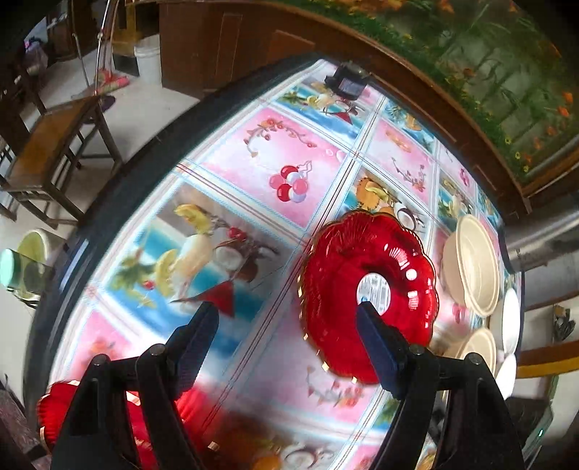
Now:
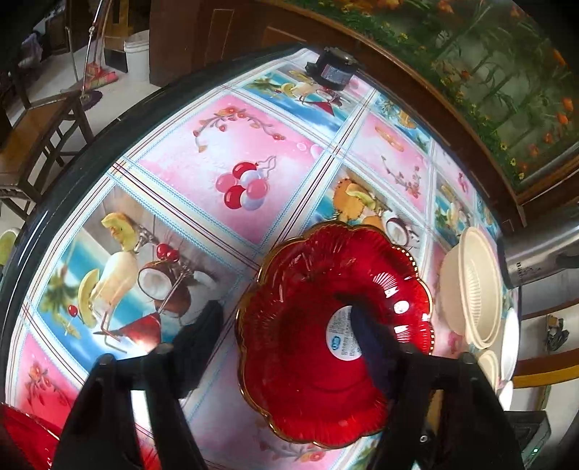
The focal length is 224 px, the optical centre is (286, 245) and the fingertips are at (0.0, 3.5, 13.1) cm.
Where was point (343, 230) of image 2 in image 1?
[365, 217]
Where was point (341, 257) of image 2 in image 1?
[364, 237]
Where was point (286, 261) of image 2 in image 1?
[326, 239]
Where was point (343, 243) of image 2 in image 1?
[366, 227]
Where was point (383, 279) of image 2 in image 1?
[397, 254]
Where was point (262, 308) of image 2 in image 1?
[313, 274]
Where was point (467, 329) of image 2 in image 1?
[466, 297]
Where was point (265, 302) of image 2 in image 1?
[314, 270]
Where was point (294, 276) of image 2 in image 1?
[332, 251]
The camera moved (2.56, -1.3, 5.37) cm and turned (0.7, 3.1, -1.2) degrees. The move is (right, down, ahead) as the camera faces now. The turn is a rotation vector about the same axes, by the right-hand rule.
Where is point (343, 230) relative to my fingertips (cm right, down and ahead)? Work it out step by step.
In image 1: (365, 217)
Lens distortion: too large to triangulate
Estimated depth ≈ 14.8 cm
Right of the camera = (x - centre x) × depth / focal length = (343 - 286) × 14.8 / 224 = 3.8 cm
Down from the camera = (y - centre y) × depth / focal length = (230 - 245) × 14.8 / 224 = -1.0 cm
Offset = (right, down, depth) - fingertips = (3.8, -1.0, 14.8) - (0.0, 3.5, 13.1) = (3.8, -4.5, 1.7) cm
Between the fingers? no
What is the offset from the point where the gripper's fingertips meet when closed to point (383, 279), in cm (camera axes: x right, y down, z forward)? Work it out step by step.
In image 1: (397, 254)
Lens distortion: too large to triangulate
Estimated depth ≈ 16.3 cm
Right of the camera ≈ 7.6 cm
Down from the camera ≈ 2.7 cm
Offset = (right, down, depth) - fingertips = (7.6, 2.7, 16.3) - (0.0, 3.5, 13.1) = (7.6, -0.8, 3.2) cm
Between the fingers? no
